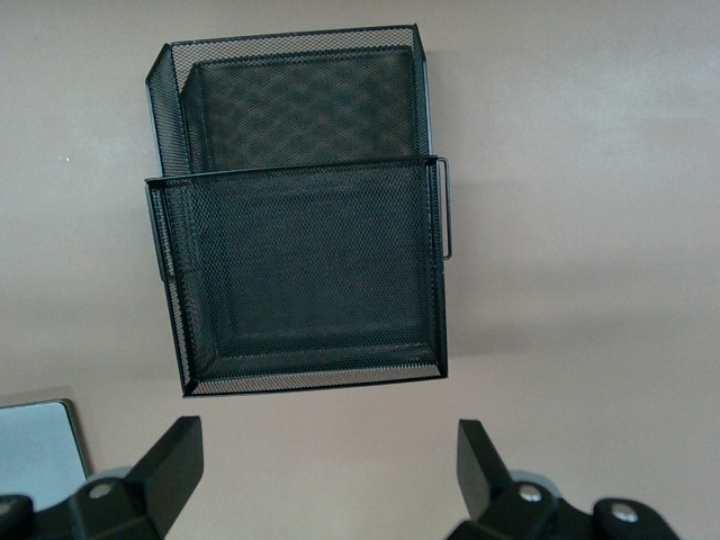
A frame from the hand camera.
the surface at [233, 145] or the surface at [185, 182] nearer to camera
The surface at [185, 182].
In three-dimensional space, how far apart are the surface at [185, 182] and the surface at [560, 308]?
17.8 inches.
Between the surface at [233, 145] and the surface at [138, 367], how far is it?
12.0 inches.
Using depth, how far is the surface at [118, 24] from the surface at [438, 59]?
14.1 inches.
